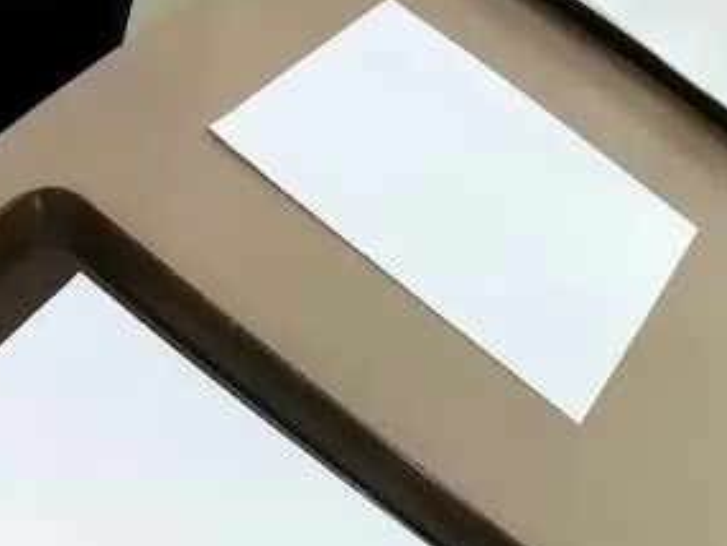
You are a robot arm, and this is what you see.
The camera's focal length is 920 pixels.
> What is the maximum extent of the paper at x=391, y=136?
29.3 cm
